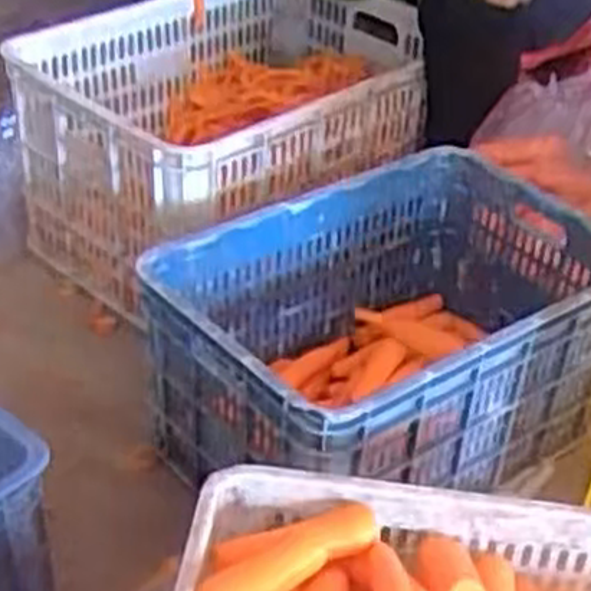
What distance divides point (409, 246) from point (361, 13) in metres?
0.512

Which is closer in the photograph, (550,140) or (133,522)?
(133,522)

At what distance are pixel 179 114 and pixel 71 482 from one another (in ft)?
2.518

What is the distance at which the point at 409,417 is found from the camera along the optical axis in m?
1.160

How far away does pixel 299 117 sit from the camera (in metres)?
1.601

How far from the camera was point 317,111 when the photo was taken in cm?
159.5

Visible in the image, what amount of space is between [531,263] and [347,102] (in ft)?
1.130

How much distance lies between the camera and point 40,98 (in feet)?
5.308

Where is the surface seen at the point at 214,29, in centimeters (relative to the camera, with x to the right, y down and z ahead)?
(-13.6, -44.6, 194.0)

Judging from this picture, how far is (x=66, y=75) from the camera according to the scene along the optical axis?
1750 mm

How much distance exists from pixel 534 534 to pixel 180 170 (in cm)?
70.7

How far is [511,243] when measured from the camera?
1546 millimetres

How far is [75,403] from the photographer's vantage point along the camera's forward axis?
1.482 m

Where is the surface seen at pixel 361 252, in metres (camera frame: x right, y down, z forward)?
(0.091, -0.057, 1.539)

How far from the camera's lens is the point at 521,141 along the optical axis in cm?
171.8

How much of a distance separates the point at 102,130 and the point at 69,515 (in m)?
0.525

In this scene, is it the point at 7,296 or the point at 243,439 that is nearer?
the point at 243,439

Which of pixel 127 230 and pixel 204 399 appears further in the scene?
pixel 127 230

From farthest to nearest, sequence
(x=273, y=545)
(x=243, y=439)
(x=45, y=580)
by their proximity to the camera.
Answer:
(x=243, y=439) > (x=45, y=580) > (x=273, y=545)

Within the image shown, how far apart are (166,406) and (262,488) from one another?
1.272ft

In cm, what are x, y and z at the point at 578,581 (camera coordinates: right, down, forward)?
(26.7, 26.9, 101.7)

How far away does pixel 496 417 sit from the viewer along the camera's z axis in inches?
51.22

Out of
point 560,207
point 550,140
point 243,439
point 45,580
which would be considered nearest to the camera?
point 45,580
